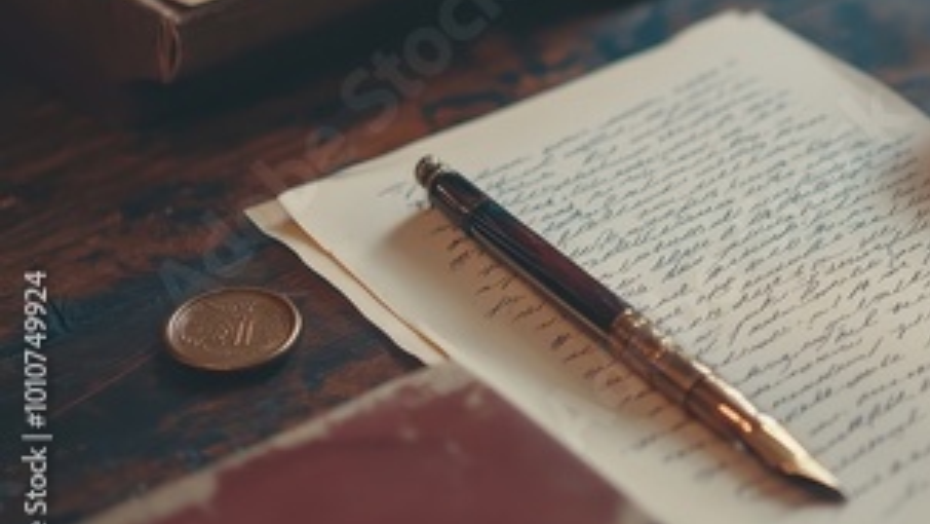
width of the gold pen trim at x=715, y=402 (cm): 1.0
the pen nib at x=792, y=460 width (real) (cm): 0.7
the fountain pen at x=623, y=328 physical width (cm): 1.1
the pen nib at x=792, y=460 observed depth (cm): 64.8
